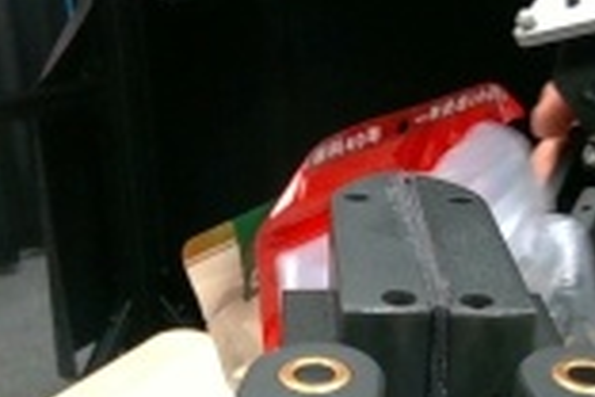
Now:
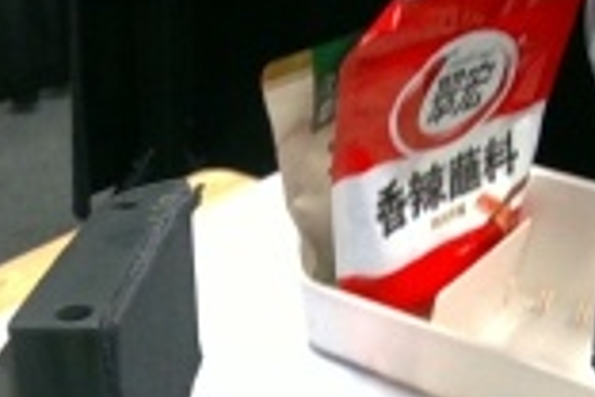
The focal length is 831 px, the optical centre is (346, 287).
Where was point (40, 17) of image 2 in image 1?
[15, 181]
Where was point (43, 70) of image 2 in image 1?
[22, 232]
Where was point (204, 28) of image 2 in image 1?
[169, 180]
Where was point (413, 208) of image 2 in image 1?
hidden
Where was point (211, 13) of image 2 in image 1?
[175, 165]
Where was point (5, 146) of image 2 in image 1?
out of view
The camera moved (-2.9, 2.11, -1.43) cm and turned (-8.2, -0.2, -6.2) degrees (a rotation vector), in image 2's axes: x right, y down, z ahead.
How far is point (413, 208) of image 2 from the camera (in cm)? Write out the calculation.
Same point in image 1: hidden, so can't triangulate
Depth by eye ~ 44.0 cm
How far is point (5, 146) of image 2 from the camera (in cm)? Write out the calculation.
Same point in image 1: out of view, so can't triangulate
Depth by eye ~ 241.9 cm
